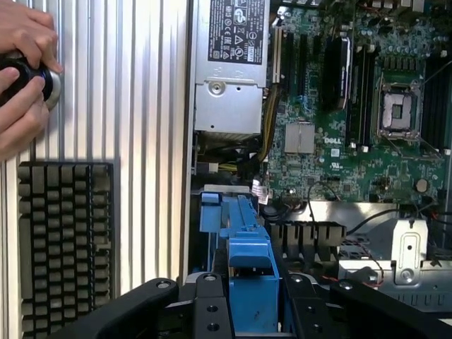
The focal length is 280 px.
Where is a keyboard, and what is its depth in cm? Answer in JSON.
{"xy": [63, 240], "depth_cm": 39.1}
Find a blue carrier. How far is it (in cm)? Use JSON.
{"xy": [249, 265], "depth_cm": 11.8}
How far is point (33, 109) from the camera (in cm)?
35.1
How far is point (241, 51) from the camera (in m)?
0.258
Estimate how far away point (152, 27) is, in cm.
41.6
